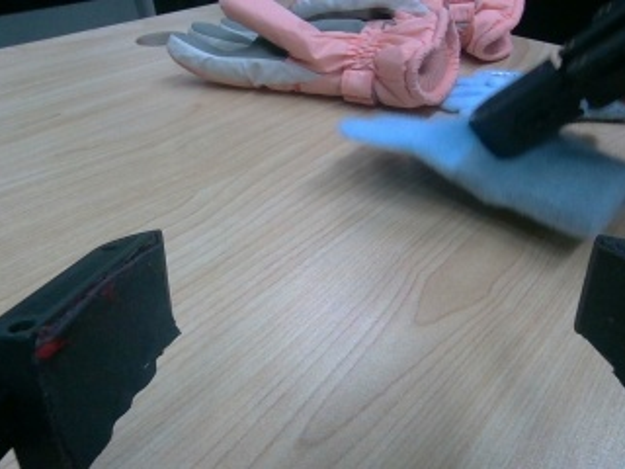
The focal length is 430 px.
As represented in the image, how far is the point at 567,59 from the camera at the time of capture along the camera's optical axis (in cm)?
16.3

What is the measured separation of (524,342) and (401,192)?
0.10 metres

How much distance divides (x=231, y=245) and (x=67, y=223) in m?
0.08

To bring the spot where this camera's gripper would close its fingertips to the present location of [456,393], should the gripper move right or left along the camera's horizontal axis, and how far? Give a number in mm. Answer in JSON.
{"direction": "right", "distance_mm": 30}

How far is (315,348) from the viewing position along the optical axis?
0.485 ft

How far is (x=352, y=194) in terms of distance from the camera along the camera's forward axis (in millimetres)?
218

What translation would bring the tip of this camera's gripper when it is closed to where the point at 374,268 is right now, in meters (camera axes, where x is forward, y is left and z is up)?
(0.064, -0.010, -0.007)

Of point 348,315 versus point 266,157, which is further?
point 266,157

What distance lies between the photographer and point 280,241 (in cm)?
19.1

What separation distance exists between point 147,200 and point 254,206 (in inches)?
2.18

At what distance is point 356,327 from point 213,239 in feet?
0.26

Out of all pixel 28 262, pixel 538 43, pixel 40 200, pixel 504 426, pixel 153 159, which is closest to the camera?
pixel 504 426

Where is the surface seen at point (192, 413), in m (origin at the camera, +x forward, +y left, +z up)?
(0.132, 0.037, -0.055)

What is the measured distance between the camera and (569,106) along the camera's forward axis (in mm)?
157

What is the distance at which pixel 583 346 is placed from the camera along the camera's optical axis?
5.63 inches

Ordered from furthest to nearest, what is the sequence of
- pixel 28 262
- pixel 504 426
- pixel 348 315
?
pixel 28 262 → pixel 348 315 → pixel 504 426

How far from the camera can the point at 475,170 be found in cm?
18.4

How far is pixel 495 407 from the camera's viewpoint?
129mm

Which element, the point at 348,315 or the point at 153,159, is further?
the point at 153,159

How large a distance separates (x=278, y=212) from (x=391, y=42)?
14.7 cm

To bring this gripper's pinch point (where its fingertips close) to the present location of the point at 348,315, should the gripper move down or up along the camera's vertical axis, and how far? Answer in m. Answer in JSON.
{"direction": "down", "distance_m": 0.023}

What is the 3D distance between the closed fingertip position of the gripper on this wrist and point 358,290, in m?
0.06

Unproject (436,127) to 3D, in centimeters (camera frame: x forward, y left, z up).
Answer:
(19.9, -5.9, 5.1)

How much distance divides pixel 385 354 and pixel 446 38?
0.24 m

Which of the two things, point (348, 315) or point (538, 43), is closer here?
point (348, 315)

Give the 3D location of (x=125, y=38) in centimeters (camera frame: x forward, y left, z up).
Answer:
(43.6, 18.8, 19.8)

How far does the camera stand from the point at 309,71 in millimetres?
290
